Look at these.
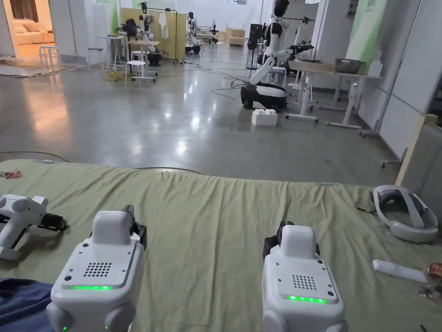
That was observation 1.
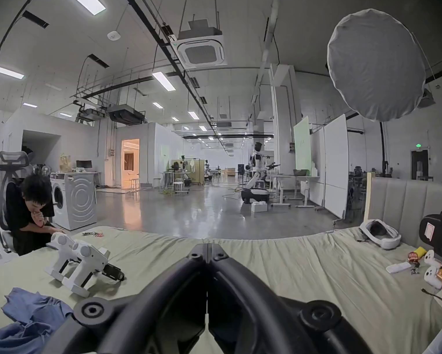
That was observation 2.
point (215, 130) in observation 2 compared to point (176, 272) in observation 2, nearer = point (176, 272) in observation 2
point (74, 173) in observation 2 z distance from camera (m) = 1.67
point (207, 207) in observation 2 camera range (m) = 3.83
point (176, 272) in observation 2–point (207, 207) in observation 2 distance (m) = 3.83
